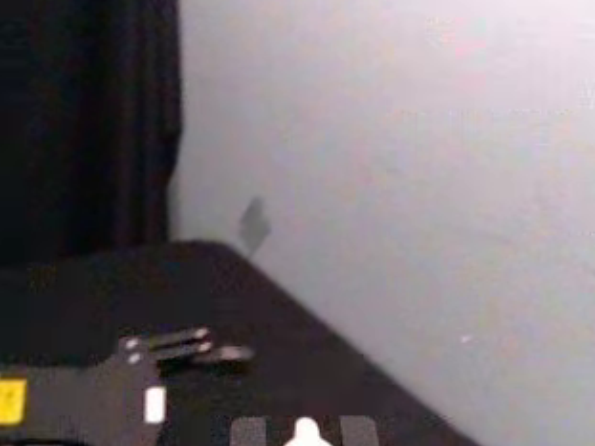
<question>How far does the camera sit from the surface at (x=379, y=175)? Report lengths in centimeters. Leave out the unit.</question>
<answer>66.0</answer>
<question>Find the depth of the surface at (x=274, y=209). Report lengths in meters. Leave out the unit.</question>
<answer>0.820</answer>
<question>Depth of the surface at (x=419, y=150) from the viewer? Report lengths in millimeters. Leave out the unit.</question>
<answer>611</answer>
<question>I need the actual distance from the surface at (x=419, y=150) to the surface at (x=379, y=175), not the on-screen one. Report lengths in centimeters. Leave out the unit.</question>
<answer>5.8</answer>
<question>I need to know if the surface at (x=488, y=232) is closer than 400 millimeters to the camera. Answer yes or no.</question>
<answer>No.</answer>
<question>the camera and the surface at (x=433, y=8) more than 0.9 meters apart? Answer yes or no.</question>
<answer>No.</answer>
